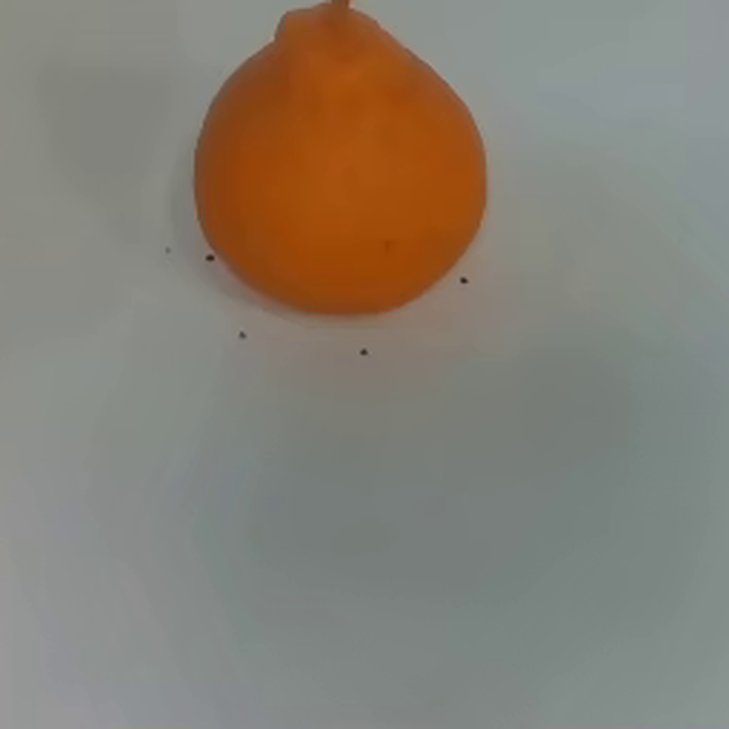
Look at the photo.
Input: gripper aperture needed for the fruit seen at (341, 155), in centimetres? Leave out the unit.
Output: 8
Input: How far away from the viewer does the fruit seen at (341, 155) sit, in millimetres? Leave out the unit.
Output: 455
